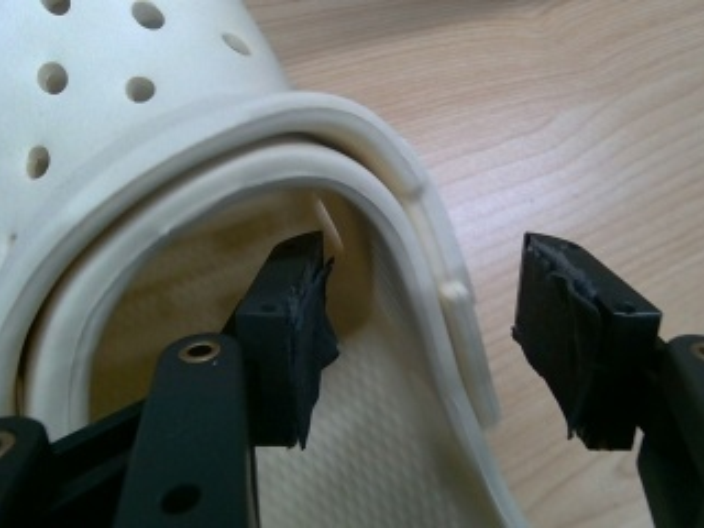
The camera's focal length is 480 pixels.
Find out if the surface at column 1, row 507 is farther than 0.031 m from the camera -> yes
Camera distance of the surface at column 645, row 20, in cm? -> 21.8 cm
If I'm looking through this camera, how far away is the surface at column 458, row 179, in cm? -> 18.3 cm
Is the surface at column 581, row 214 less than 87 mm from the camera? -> no
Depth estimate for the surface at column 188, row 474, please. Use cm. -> 5.2 cm
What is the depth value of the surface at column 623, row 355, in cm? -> 7.2 cm
